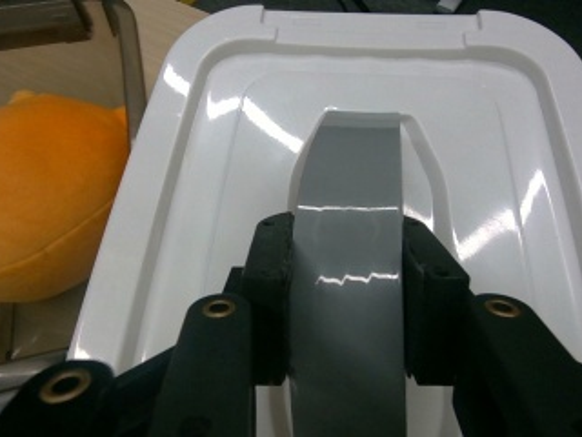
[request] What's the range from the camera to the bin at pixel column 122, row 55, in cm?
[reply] 24.0 cm.
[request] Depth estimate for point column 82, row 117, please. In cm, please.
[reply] 24.7 cm.
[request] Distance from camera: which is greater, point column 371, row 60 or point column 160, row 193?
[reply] Point column 371, row 60.
